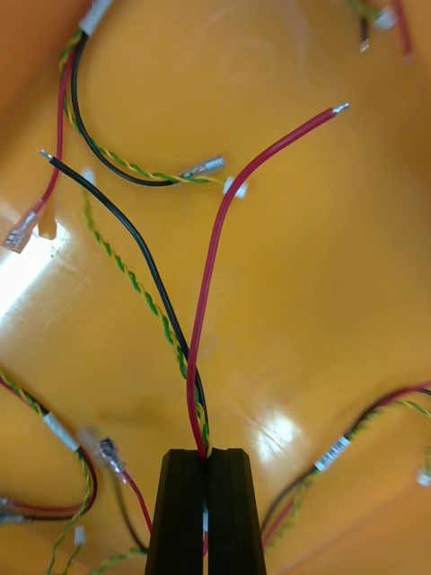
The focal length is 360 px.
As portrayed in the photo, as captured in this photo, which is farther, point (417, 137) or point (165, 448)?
point (165, 448)

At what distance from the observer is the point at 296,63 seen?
129mm

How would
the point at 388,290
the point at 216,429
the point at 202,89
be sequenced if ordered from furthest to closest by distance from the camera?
the point at 216,429
the point at 388,290
the point at 202,89

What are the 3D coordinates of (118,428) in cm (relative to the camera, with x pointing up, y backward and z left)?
(-7.2, -18.1, 4.6)

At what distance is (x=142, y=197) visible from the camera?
144 millimetres

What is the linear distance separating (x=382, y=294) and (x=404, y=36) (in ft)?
0.322

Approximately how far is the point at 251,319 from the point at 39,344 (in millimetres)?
100

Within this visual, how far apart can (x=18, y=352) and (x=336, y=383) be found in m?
0.153

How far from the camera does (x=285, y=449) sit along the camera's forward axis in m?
0.183

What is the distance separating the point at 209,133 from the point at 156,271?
2.37 inches

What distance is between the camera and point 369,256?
0.497 feet

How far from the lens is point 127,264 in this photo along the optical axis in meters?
0.153

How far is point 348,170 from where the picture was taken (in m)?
0.141

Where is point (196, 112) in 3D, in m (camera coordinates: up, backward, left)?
(0.066, -0.134, 0.004)

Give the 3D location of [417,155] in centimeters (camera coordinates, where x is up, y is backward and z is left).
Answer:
(5.2, -13.9, -8.3)

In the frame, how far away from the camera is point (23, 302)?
0.159 m

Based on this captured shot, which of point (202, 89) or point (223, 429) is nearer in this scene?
point (202, 89)

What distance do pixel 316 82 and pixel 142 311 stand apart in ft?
0.380

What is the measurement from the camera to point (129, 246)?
151 mm

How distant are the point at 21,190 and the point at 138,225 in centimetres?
5.0

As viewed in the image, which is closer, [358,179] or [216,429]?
[358,179]

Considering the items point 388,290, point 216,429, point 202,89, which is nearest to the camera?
point 202,89

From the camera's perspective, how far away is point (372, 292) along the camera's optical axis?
0.157 meters
